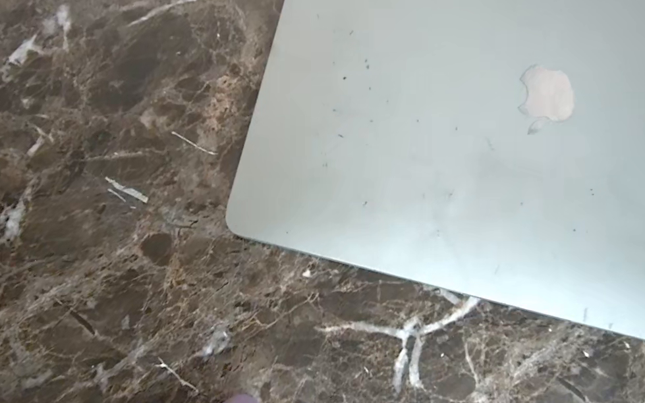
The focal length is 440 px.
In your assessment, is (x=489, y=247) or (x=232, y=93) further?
(x=232, y=93)

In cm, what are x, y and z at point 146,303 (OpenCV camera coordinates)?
(-8.9, 4.9, 23.3)

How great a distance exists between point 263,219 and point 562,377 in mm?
168

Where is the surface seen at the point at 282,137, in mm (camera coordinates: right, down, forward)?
(-20, -31, 233)

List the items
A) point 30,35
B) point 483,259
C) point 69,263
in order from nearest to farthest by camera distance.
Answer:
point 483,259 → point 69,263 → point 30,35

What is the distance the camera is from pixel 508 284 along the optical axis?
21.4 centimetres

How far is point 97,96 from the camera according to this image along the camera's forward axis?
25.6cm

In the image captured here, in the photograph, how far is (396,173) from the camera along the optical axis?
0.226 meters

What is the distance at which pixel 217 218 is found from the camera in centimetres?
24.0

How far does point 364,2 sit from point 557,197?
143 mm

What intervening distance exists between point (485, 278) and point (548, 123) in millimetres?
85

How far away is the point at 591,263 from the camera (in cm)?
21.4

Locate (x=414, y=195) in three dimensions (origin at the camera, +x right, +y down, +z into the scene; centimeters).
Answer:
(4.7, -0.3, 22.4)

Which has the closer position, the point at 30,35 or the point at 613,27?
the point at 613,27

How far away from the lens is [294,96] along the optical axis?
23.7 centimetres

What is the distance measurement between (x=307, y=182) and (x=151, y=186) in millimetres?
86

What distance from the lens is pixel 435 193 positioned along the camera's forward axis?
224 millimetres

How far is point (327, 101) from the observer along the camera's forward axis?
0.235 metres

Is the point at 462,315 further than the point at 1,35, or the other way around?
the point at 1,35

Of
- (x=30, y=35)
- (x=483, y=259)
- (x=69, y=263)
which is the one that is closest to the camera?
(x=483, y=259)

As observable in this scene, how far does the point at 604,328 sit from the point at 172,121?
0.806 feet

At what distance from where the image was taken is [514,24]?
239 millimetres

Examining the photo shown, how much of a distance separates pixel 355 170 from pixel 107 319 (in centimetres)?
14.4
